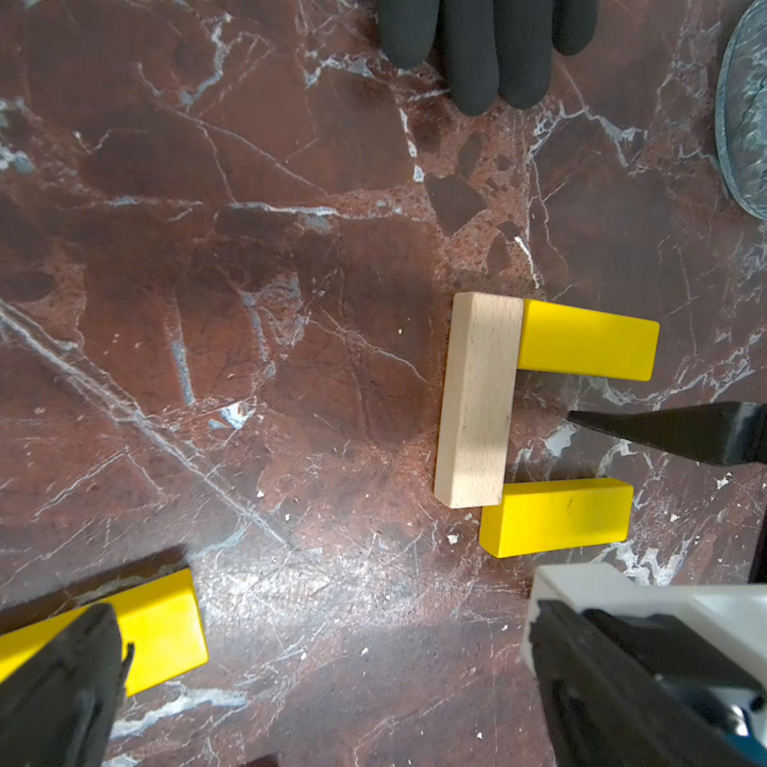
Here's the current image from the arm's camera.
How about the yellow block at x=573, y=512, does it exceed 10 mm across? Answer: Yes.
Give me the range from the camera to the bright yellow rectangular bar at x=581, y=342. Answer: 207 mm.
